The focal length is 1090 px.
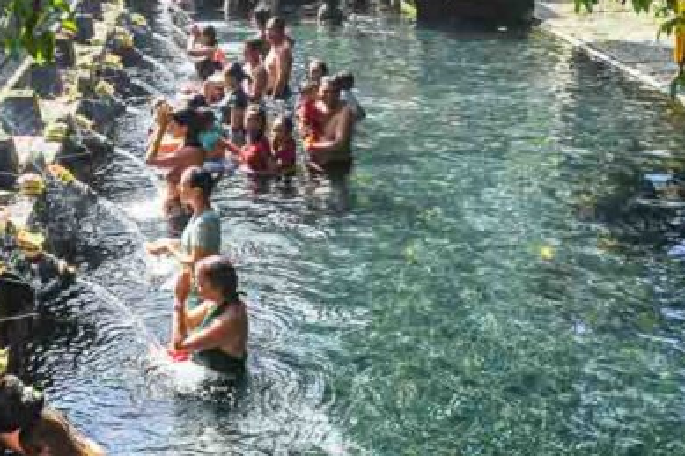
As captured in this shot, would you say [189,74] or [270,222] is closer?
[270,222]

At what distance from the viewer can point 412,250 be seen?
39.0 ft

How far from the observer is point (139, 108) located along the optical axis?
18221 millimetres

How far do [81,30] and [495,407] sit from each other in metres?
13.8

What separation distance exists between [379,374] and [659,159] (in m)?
7.17

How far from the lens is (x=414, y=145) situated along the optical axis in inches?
625

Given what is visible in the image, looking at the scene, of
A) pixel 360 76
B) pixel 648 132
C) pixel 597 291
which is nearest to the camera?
pixel 597 291

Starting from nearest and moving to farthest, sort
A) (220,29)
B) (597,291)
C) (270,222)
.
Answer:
(597,291), (270,222), (220,29)

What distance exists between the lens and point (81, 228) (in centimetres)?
1213

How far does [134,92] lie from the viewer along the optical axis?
19004 millimetres

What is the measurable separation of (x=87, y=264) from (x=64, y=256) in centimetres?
26

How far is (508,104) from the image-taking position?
1810 centimetres

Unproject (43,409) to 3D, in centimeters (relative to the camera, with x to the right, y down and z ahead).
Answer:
(-190, 115, 690)

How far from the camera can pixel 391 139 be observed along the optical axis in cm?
1618

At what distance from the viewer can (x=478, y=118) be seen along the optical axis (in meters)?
17.3

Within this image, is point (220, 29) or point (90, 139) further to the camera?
point (220, 29)

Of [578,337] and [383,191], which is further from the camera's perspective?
[383,191]

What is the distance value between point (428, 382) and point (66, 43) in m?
11.0

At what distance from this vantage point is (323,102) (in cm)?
1473

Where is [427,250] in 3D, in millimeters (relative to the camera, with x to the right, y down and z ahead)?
(908, 242, 11888)

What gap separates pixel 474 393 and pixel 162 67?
45.8 ft

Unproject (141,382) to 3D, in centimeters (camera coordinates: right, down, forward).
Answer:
(-166, 128, 905)

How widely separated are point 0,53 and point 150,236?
9495 mm
